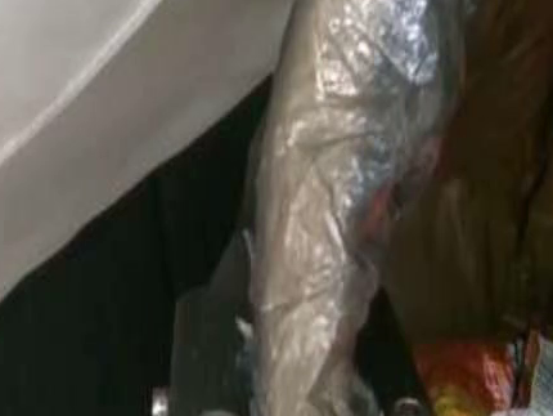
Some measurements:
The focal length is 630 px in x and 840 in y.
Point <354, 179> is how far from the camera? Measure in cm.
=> 8.7 cm.
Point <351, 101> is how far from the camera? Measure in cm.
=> 8.8 cm.
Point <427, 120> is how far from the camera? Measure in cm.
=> 9.5 cm.
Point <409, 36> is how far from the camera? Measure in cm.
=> 9.0 cm.
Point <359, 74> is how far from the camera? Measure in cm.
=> 8.8 cm.
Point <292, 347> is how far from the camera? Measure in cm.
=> 8.4 cm.
